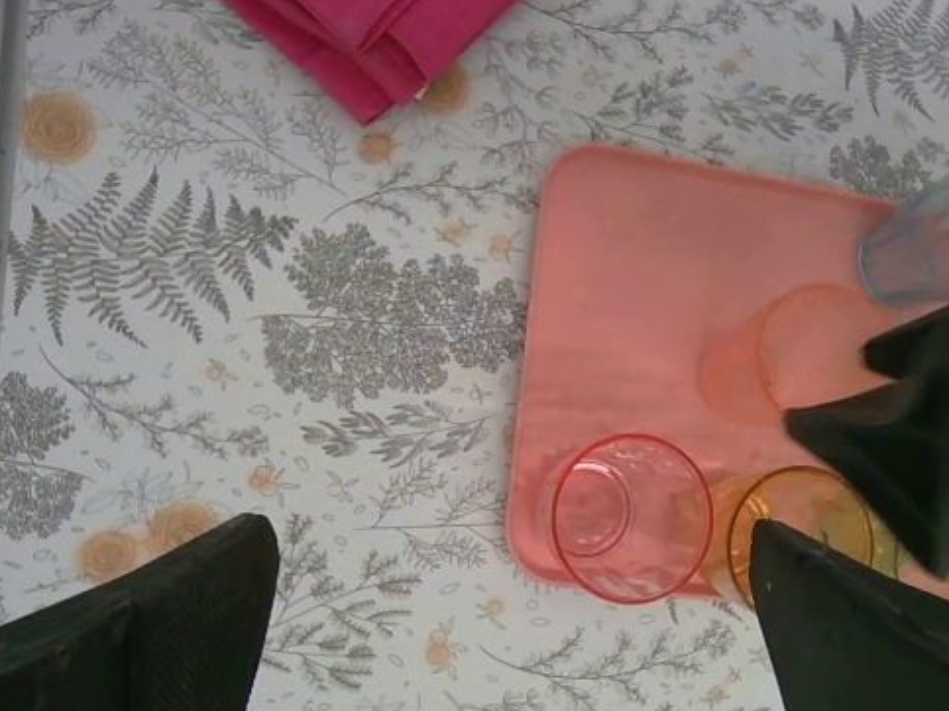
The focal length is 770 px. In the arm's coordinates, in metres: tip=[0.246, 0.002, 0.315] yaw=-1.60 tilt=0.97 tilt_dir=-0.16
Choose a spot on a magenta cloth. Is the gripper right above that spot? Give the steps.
Magenta cloth: pixel (374, 30)
Spot straight below the gripper: (415, 512)
Error right in the picture ~ -0.029 m
Error up in the picture ~ 0.263 m
Picture right, in the arm's axes = (cos(yaw), sin(yaw)) = (cos(-1.60), sin(-1.60)) = (-0.029, -1.000)
Picture up, in the arm's axes = (-sin(yaw), cos(yaw)) = (1.000, -0.029)
Move = error right * picture right + error up * picture up = -0.029 * (-0.029, -1.000) + 0.263 * (1.000, -0.029) = (0.264, 0.021) m
New position = tip + move = (0.246, 0.002) + (0.264, 0.021) = (0.510, 0.023) m
Distance to move = sqrt(0.264**2 + 0.021**2) = 0.265 m
Lined up (within 0.02 m)? 0.265 >= 0.02, so no
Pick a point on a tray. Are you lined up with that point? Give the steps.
Tray: pixel (661, 248)
Spot straight below the gripper: (415, 512)
Error right in the picture ~ 0.151 m
Error up in the picture ~ 0.164 m
Picture right, in the arm's axes = (cos(yaw), sin(yaw)) = (cos(-1.60), sin(-1.60)) = (-0.029, -1.000)
Picture up, in the arm's axes = (-sin(yaw), cos(yaw)) = (1.000, -0.029)
Move = error right * picture right + error up * picture up = 0.151 * (-0.029, -1.000) + 0.164 * (1.000, -0.029) = (0.160, -0.156) m
New position = tip + move = (0.246, 0.002) + (0.160, -0.156) = (0.406, -0.154) m
Distance to move = sqrt(0.160**2 + (-0.156)**2) = 0.223 m
Lined up (within 0.02 m)? 0.223 >= 0.02, so no
